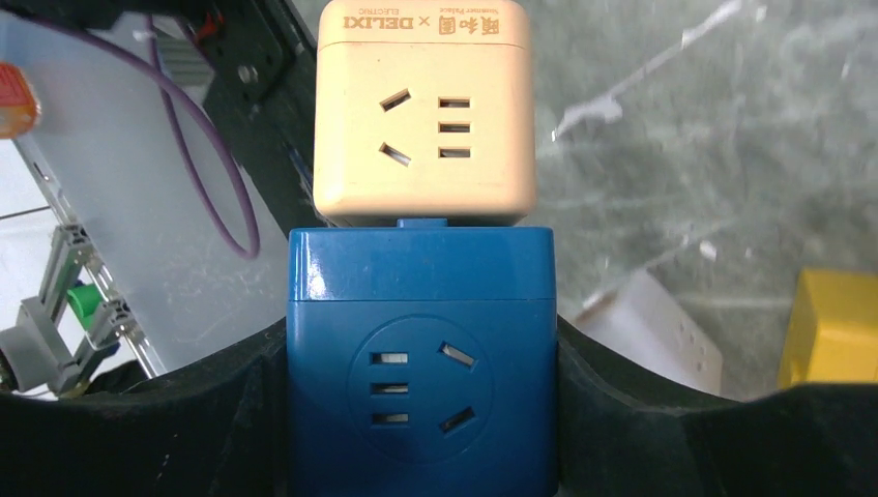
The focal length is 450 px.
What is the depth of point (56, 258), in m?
0.639
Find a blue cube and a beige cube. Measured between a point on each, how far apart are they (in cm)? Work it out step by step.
Blue cube: at (419, 362), depth ≈ 9.3 cm
Beige cube: at (425, 115), depth ≈ 10.1 cm
Difference in the image plane ≈ 5.4 cm
Depth difference = 10.1 − 9.3 = 0.8 cm
Distance = √(difference in the image plane² + depth difference²) = √(5.4² + 0.8²) = 5.5 cm
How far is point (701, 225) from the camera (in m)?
0.203
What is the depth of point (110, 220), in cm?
55.5
